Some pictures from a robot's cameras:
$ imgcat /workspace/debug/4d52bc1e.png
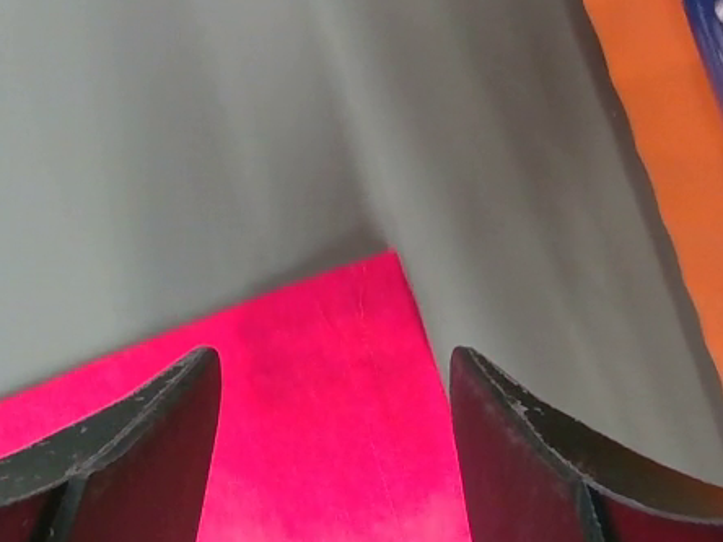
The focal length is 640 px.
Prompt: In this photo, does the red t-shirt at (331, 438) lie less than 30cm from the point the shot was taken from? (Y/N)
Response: Y

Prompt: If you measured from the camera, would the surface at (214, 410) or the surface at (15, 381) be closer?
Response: the surface at (214, 410)

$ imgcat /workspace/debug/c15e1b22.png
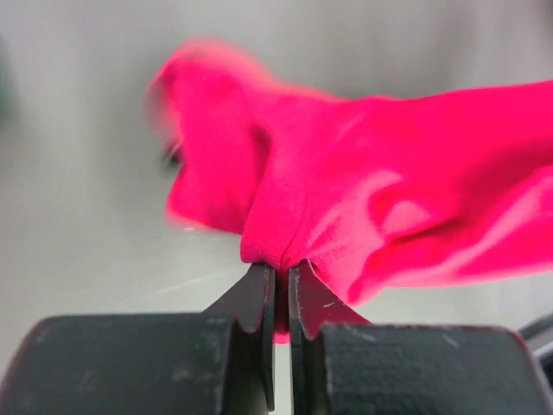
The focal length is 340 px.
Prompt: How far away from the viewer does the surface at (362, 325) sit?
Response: around 3.4cm

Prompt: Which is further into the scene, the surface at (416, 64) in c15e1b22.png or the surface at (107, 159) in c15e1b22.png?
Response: the surface at (416, 64) in c15e1b22.png

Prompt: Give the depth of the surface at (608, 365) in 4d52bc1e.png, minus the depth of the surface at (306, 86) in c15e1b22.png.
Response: -11.8cm

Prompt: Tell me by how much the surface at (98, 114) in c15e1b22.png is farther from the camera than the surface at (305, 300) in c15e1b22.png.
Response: around 15.7cm

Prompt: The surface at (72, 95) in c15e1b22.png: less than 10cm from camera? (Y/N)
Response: N

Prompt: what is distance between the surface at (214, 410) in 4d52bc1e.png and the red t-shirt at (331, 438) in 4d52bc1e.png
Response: around 4.4cm

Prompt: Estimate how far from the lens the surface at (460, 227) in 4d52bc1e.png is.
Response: around 16.5cm

